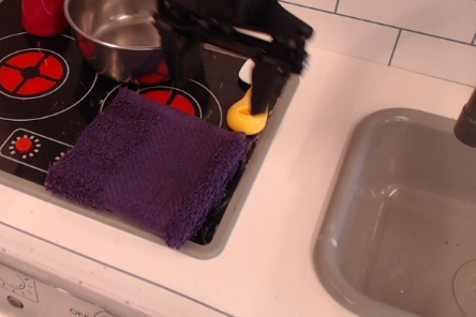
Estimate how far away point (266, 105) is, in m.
0.396
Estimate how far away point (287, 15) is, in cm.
37.2
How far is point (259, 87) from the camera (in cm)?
38.8
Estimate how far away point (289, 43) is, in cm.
37.2
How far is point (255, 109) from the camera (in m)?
0.404
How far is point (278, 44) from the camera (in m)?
0.372
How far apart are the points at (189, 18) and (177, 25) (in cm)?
1.0
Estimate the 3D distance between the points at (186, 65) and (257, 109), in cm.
5.7
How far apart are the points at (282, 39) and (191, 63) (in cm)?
7.6
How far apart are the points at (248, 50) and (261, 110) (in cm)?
4.0
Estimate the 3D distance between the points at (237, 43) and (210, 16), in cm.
2.5
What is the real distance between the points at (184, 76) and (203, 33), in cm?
4.2
